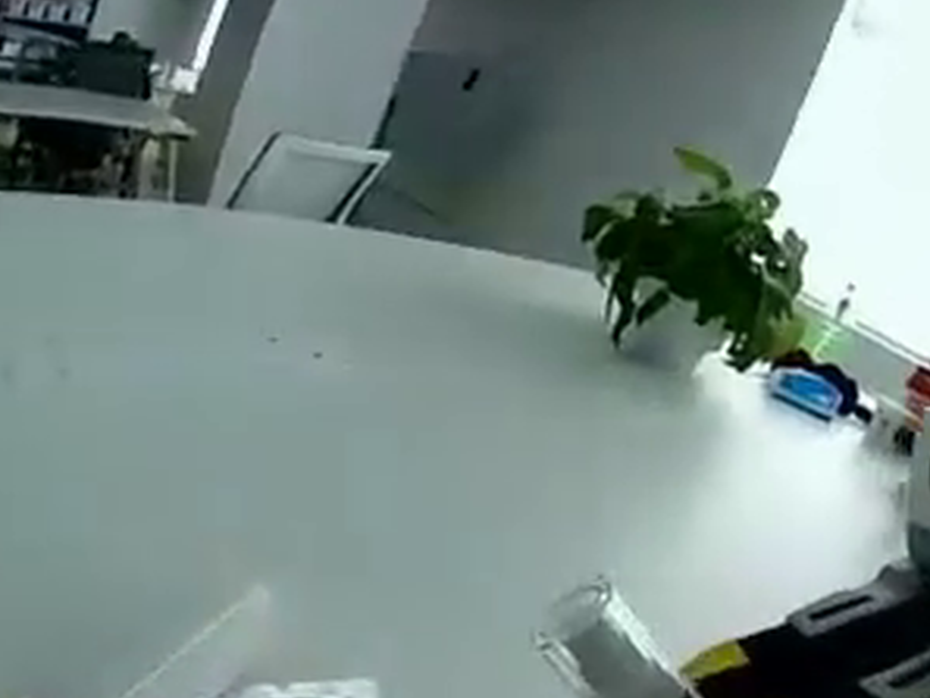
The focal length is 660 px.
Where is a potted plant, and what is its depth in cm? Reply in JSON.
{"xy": [696, 273], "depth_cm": 94.3}
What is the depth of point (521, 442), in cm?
58.6
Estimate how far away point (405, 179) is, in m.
3.48
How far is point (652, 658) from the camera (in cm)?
17.8
